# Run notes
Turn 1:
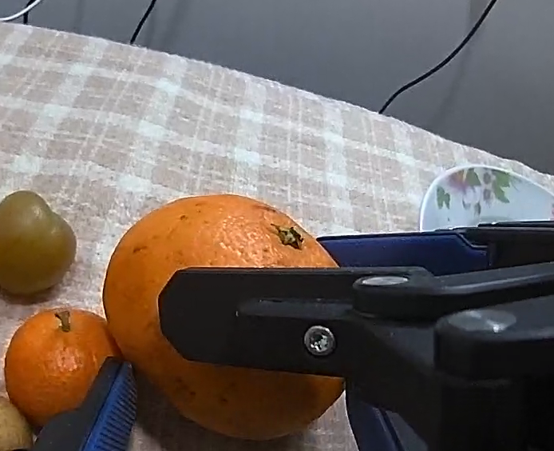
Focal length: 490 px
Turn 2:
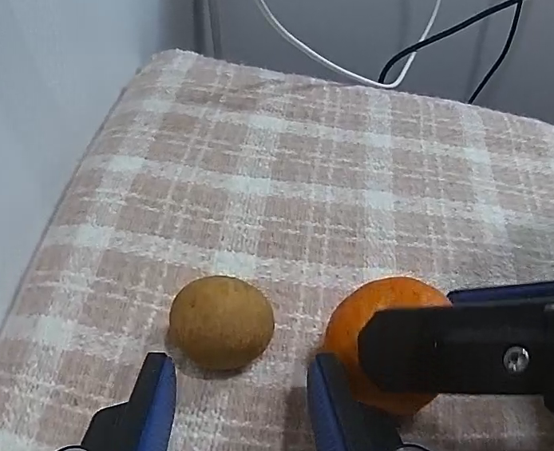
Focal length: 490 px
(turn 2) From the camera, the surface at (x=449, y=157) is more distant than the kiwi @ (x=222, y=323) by 86 mm.
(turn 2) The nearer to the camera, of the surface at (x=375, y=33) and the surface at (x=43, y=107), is the surface at (x=43, y=107).
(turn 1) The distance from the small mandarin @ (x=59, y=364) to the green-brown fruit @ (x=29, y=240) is 46 mm.
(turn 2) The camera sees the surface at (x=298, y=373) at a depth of 139 mm.
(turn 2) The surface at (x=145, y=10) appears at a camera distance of 250 mm.
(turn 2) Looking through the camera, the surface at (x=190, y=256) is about 162 mm away.
